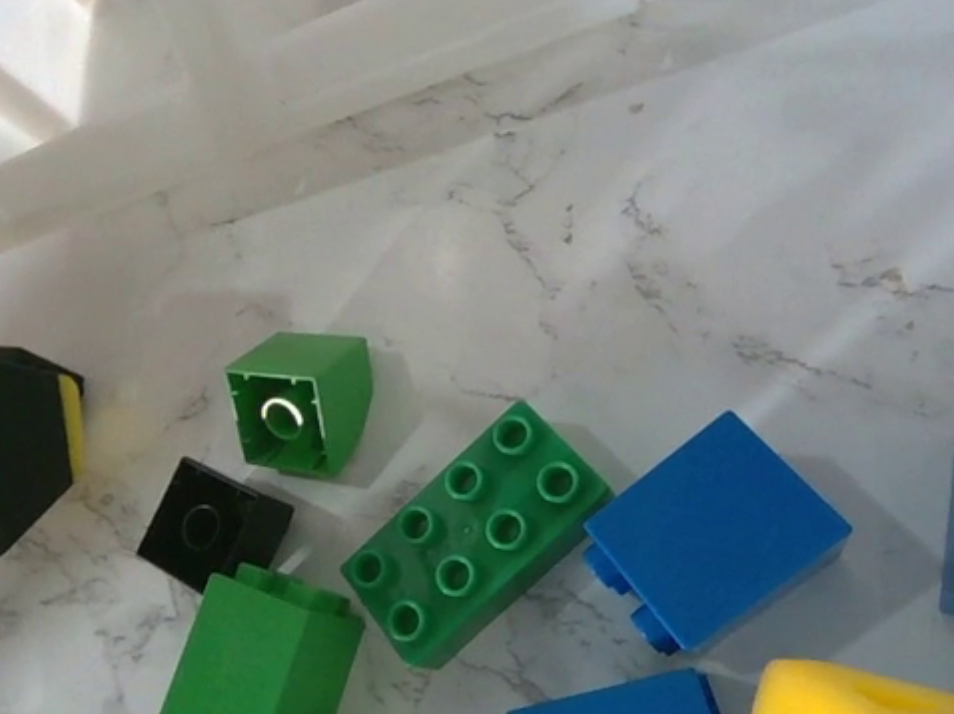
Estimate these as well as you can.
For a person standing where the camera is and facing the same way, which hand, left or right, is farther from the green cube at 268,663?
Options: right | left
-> right
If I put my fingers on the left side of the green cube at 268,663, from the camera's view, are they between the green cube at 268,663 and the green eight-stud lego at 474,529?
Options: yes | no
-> no
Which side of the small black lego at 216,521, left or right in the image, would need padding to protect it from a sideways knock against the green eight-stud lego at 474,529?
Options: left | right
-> right
